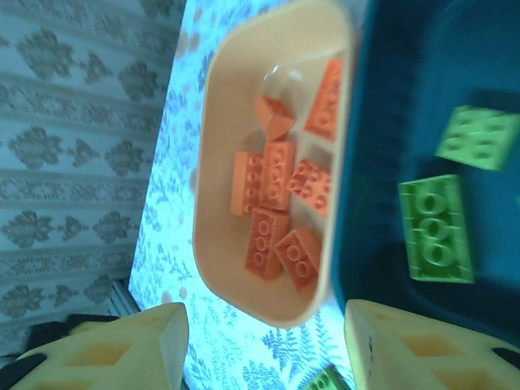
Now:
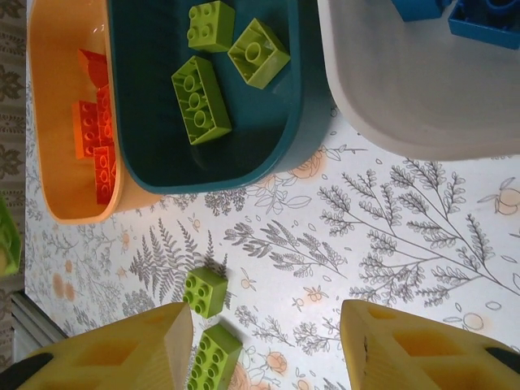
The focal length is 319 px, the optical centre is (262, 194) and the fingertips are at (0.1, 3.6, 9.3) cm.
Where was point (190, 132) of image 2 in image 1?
[413, 262]
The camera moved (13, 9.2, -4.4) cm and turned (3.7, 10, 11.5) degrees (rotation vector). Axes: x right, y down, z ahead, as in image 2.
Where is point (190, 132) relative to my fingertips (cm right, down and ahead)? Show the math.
Match in image 1: (413, 262)
Lens distortion: small
Without the rotation = (413, 262) rotated by (-3.7, -10, -11.5) degrees = (363, 254)
Parallax in x = 363 − 190 = 173 px
Pixels from centre = 363 − 262 = 101 px
Depth = (focal length × move right − pixels from centre × move ahead) ÷ parallax = (319 × 13 − 101 × (-4.4)) ÷ 173 = (4147 − (-444.4)) ÷ 173 = 4591.4 ÷ 173 = 26.5 cm
Right of the camera = (x − centre x) × depth ÷ focal length = (190 − 262) × 26.5 ÷ 319 = -6.0 cm
Down from the camera = (y − centre y) × depth ÷ focal length = (132 − 194) × 26.5 ÷ 319 = -5.2 cm
Offset = (right, down, depth) − fingertips = (-6.0, -5.2, 26.5) − (0.1, 3.6, 9.3) = (-6.1, -8.8, 17.2) cm
Between the fingers? no
